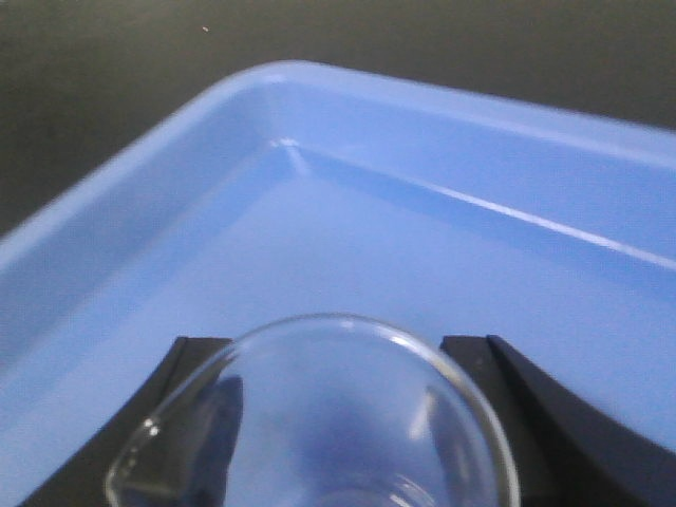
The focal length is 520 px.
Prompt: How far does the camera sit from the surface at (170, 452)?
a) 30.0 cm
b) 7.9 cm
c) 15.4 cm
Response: b)

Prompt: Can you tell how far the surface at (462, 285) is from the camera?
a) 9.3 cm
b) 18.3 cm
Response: b)

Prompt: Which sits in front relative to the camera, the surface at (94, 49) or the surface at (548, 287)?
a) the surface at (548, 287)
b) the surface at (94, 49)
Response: a)

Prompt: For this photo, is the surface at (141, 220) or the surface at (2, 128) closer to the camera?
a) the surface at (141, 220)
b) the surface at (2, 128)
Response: a)

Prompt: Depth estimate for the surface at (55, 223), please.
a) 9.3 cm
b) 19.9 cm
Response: b)

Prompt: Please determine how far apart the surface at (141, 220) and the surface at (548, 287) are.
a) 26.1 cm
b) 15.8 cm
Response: b)

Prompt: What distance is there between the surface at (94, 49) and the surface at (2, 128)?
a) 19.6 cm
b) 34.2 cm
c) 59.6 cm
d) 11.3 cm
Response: d)

